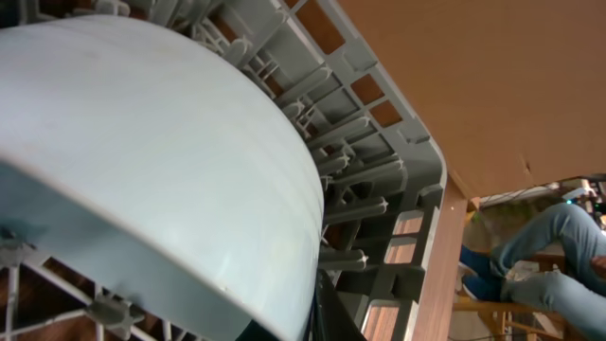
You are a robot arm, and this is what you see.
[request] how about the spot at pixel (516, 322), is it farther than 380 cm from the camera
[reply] No.
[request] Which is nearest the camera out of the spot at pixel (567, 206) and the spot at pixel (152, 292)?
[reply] spot at pixel (152, 292)
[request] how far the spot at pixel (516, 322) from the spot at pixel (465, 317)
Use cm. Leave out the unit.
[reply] 66.5
